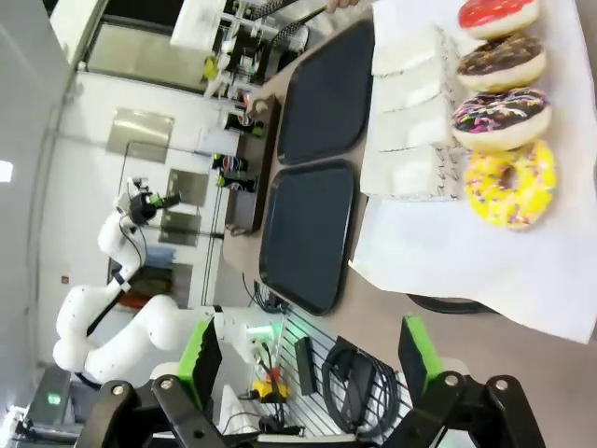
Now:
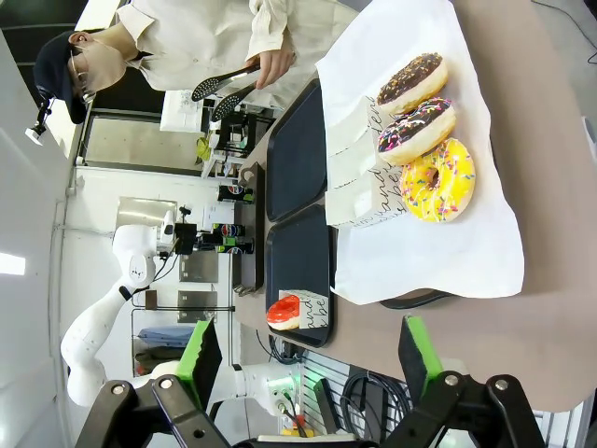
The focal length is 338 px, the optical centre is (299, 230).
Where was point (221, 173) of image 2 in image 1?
[224, 95]
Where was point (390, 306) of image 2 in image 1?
[418, 302]
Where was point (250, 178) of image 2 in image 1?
[262, 110]
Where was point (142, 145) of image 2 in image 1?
[148, 57]
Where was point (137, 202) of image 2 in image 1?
[134, 114]
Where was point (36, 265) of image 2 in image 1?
[23, 172]
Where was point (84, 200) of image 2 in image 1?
[80, 107]
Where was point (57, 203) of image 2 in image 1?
[52, 109]
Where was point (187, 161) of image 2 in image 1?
[191, 79]
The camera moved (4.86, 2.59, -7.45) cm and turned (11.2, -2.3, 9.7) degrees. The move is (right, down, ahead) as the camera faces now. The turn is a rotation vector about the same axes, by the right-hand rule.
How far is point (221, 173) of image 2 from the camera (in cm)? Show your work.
Same point in image 1: (224, 95)
Lens distortion: too large to triangulate
Estimated depth ~ 416.6 cm
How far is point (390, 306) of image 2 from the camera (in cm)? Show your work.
Same point in image 1: (418, 302)
Lens distortion: too large to triangulate
Estimated depth ~ 40.9 cm
